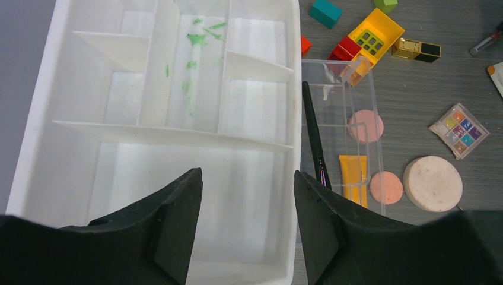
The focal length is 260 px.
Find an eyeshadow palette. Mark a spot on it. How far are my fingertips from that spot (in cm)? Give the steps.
Where the fingertips would meet: at (247, 175), depth: about 14.9 cm
Eyeshadow palette: at (458, 127), depth: about 43.3 cm
Ahead = object depth - fingertip depth = 43.3 - 14.9 = 28.4 cm
Right of the fingertips: about 35.6 cm
Down from the fingertips: about -4.6 cm
Distance = sqrt(ahead^2 + right^2 + down^2) = sqrt(28.4^2 + 35.6^2 + (-4.6)^2) = 45.8 cm
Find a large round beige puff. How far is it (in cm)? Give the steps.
Pixel: (432, 178)
Edge pixels: (403, 184), (462, 184)
Apparent span = 462 - 403 = 59 px
Real span: about 9.4 cm
Depth = focal length * real span / apparent span = 260 * 9.4 / 59 = 41.4 cm
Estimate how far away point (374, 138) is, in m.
0.414
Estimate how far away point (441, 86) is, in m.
0.452
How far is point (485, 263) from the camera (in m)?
0.032
